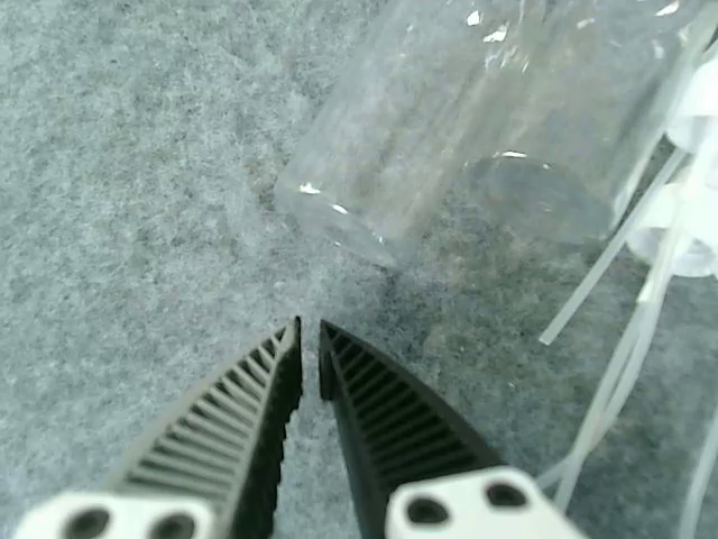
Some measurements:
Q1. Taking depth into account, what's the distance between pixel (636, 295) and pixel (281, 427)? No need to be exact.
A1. 102 mm

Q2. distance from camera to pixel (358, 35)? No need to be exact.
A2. 166 mm

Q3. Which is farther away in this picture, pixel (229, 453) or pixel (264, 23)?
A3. Pixel (264, 23)

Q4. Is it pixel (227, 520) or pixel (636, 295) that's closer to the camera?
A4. Pixel (227, 520)

